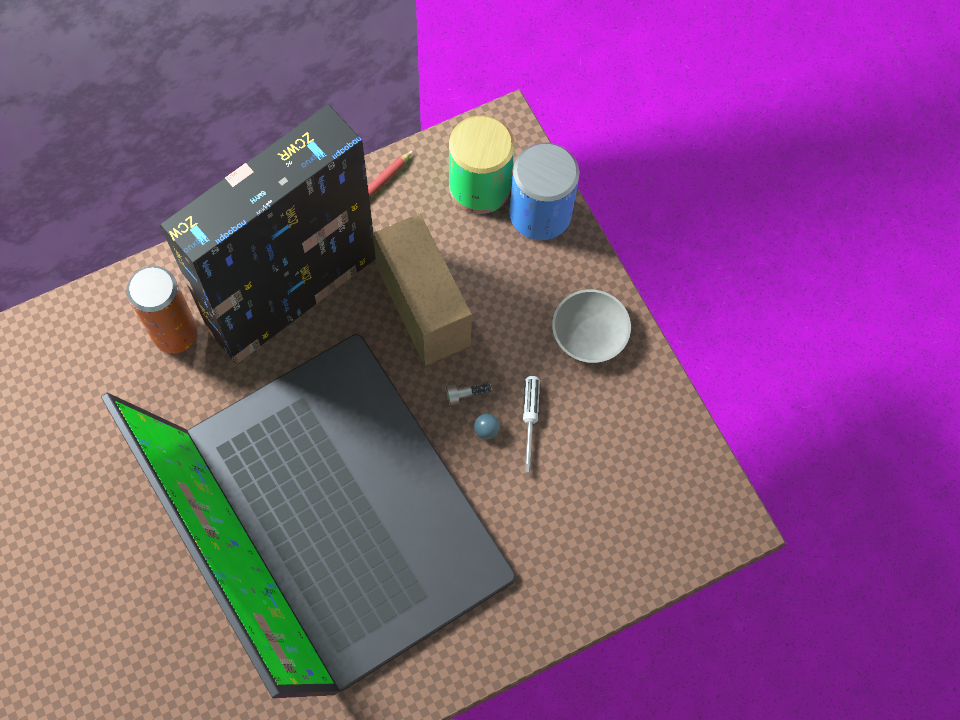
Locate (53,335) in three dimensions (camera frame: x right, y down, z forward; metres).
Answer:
(-0.487, -0.028, 1.553)

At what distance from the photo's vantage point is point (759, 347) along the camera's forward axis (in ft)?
8.128

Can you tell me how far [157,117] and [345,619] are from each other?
87.5 cm

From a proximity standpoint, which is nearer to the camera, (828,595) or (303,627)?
(303,627)

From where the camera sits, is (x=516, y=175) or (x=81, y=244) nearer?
(x=516, y=175)

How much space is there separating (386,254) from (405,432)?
19.8cm

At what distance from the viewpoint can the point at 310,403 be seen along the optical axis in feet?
4.985

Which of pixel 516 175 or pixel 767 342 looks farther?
pixel 767 342

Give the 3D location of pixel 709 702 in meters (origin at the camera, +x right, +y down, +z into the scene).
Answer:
(0.381, 0.569, 2.258)

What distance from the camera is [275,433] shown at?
4.939 feet

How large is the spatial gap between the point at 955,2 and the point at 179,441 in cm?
199.4

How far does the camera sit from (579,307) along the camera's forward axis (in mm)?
1571

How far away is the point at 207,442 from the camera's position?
150.1 cm

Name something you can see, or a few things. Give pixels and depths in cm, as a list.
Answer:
- screwdriver [530, 412]: 151.6 cm

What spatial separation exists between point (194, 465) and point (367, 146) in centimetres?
101.5

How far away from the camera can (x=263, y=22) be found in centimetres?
187.9

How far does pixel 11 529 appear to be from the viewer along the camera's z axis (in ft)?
4.840

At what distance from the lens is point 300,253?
143.4 cm
